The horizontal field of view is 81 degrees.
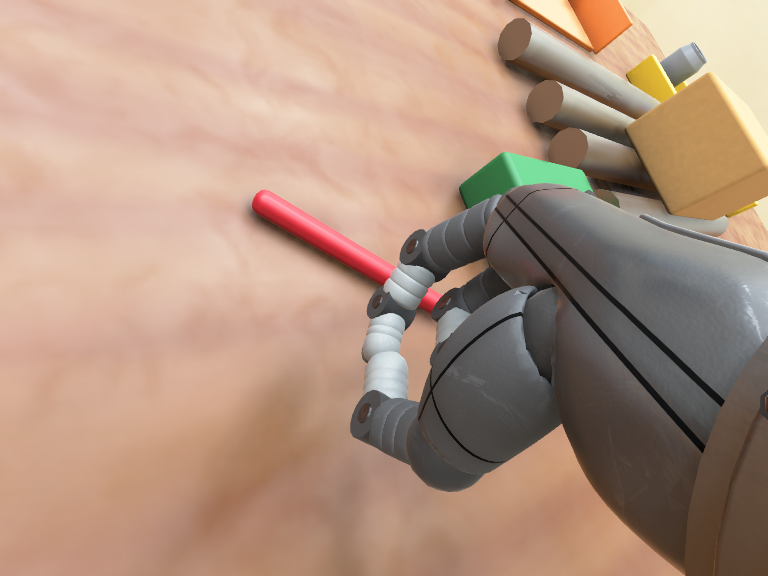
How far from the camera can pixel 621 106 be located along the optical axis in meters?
0.558

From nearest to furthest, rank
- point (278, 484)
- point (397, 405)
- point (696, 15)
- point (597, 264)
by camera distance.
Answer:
1. point (597, 264)
2. point (397, 405)
3. point (278, 484)
4. point (696, 15)

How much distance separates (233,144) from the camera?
0.630 feet

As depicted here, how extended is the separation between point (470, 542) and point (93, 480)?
0.459 feet

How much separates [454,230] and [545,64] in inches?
15.21

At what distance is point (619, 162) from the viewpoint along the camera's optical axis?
1.357 ft

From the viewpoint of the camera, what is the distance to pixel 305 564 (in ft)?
0.467

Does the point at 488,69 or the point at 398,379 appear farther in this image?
the point at 488,69

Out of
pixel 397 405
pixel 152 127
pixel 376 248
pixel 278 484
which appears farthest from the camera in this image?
pixel 376 248

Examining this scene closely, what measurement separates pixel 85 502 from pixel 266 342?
6.9 centimetres

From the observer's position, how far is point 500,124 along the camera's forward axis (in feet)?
1.194

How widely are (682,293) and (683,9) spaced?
9.710ft

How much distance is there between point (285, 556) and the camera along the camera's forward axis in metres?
0.140

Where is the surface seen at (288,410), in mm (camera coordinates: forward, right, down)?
(159, -34, 43)

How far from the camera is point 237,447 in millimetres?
144

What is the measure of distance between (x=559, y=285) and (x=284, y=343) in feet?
0.385

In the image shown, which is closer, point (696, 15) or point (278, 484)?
point (278, 484)

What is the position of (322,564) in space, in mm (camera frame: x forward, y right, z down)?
(146, -20, 89)

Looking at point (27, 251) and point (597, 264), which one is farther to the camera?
point (27, 251)

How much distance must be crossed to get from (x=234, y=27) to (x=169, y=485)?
0.207 meters

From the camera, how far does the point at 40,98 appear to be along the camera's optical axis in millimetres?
151

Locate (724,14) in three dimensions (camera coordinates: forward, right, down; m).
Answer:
(2.115, 1.601, -1.286)

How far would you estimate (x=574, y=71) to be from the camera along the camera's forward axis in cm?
46.1
